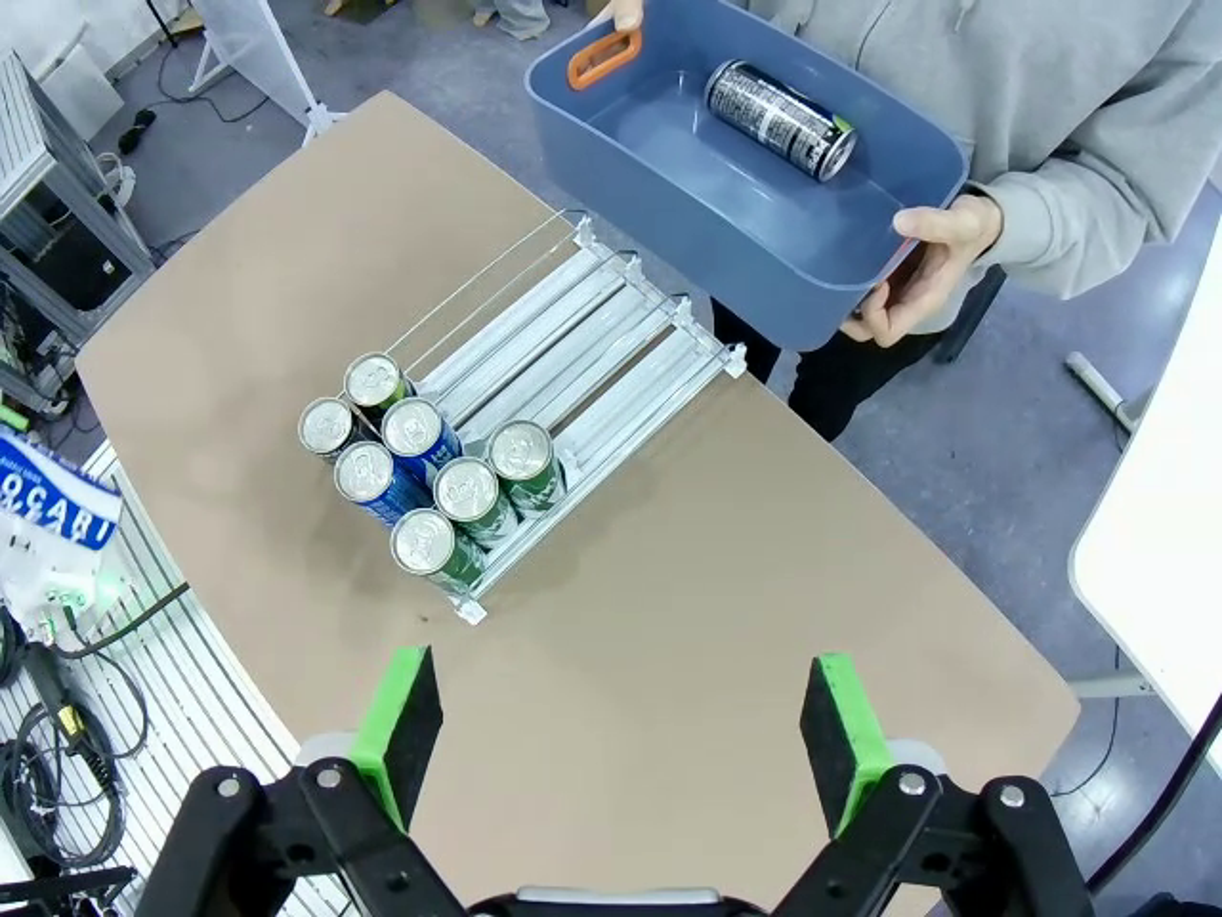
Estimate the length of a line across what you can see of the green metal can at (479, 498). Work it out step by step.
Physical span ≈ 4.6 cm
Opposite edges: (456, 522), (498, 480)
Span in the image = √((498 - 456)² + (522 - 480)²) = 59 px
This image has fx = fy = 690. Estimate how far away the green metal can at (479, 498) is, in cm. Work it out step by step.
Distance from the camera = focal length · physical span / span in the image = 690 · 4.6 / 59 = 53.8 cm
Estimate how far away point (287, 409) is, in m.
0.707
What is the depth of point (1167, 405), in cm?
69.2
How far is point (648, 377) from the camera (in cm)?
69.6
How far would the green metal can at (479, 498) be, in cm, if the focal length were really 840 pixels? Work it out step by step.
Distance from the camera = focal length · physical span / span in the image = 840 · 4.6 / 59 = 65.5 cm
